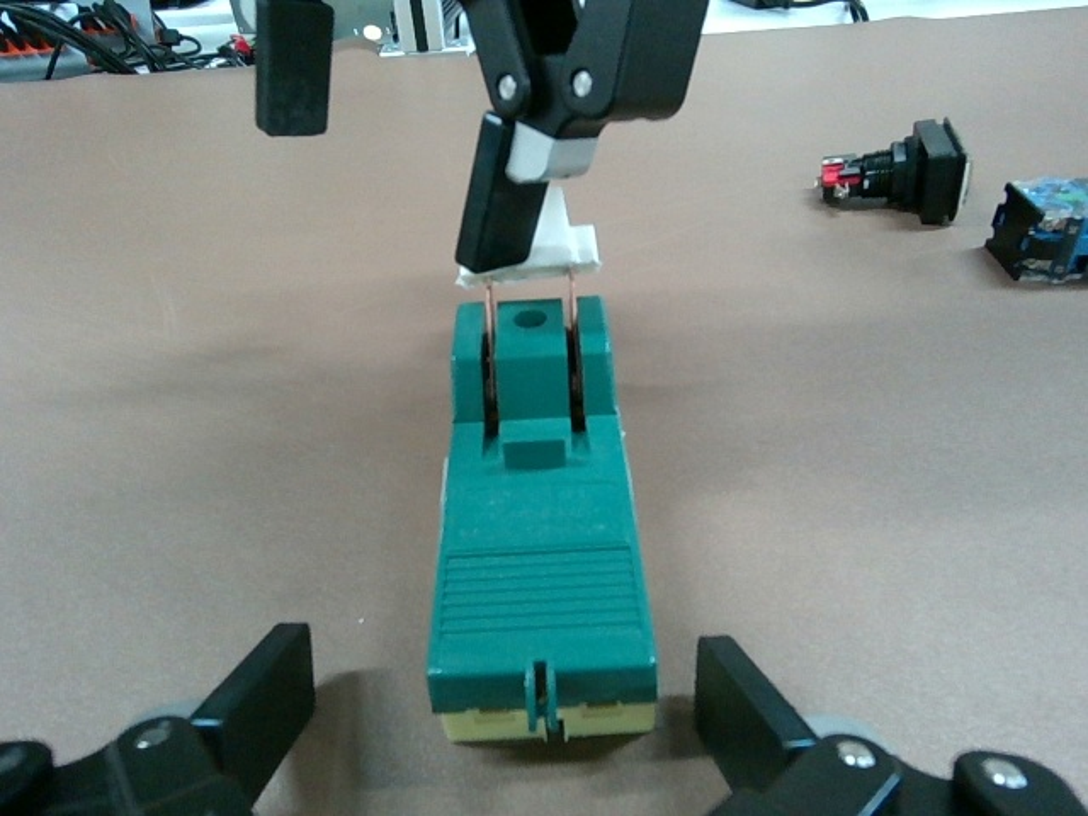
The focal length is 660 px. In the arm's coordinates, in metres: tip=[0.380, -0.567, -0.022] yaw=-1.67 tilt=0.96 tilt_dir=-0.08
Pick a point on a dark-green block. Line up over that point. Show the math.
Dark-green block: at (539, 563)
Where the gripper would land: (507, 664)
Offset right in the image ≈ 0.010 m
Offset up in the image ≈ -0.002 m
Image right, in the arm's axes = (cos(yaw), sin(yaw)) = (cos(-1.67), sin(-1.67)) = (-0.099, -0.995)
Image up, in the arm's axes = (-sin(yaw), cos(yaw)) = (0.995, -0.099)
Move = offset right · image right + offset up · image up = 0.010 · (-0.099, -0.995) + (-0.002) · (0.995, -0.099) = (-0.003, -0.010) m
Goal = tip + move = (0.380, -0.567) + (-0.003, -0.010) = (0.377, -0.577) m
Length of the move = √((-0.003)² + (-0.010)²) = 0.010 m
Lined up before the move (within 0.02 m)? 0.010 < 0.02, so yes
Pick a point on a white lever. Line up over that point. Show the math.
White lever: at (568, 257)
Where the gripper would land: (507, 664)
Offset right in the image ≈ 0.020 m
Offset up in the image ≈ 0.092 m
Image right, in the arm's axes = (cos(yaw), sin(yaw)) = (cos(-1.67), sin(-1.67)) = (-0.099, -0.995)
Image up, in the arm's axes = (-sin(yaw), cos(yaw)) = (0.995, -0.099)
Move = offset right · image right + offset up · image up = 0.020 · (-0.099, -0.995) + 0.092 · (0.995, -0.099) = (0.090, -0.029) m
Goal = tip + move = (0.380, -0.567) + (0.090, -0.029) = (0.470, -0.596) m
Length of the move = √(0.090² + (-0.029)²) = 0.095 m
Lined up before the move (within 0.02 m)? 0.095 ≥ 0.02, so no
